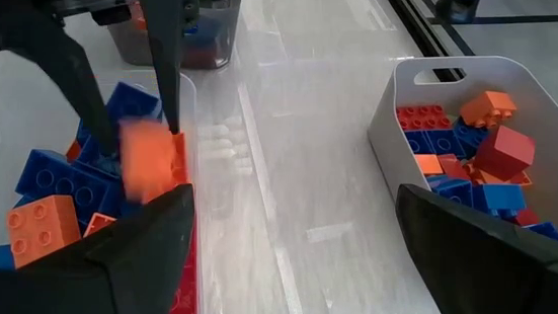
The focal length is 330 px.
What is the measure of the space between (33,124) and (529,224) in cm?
44.6

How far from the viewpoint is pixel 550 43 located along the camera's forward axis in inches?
81.89

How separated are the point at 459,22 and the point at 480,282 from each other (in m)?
2.40

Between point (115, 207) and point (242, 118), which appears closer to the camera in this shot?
point (115, 207)

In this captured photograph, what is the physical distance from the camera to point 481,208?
26.2cm

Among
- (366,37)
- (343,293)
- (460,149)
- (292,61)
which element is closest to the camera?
(343,293)

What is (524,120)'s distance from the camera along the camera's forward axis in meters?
0.32

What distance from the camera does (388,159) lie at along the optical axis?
1.011 ft

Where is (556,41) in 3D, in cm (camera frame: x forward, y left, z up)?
(210.5, -172.7, 72.4)

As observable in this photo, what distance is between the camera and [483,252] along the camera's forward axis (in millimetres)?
72

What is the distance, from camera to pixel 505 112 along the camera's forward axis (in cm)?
32.0

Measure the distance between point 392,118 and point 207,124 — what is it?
176 mm

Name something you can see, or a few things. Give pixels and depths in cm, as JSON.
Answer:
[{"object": "orange block", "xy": [148, 162], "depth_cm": 17.0}]

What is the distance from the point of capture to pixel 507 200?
0.861ft

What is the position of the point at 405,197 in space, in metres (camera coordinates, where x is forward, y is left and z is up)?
(0.104, -0.039, -0.012)

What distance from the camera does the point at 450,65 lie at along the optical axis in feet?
1.04

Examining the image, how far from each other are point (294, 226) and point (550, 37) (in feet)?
8.56

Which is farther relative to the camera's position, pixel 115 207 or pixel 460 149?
pixel 460 149
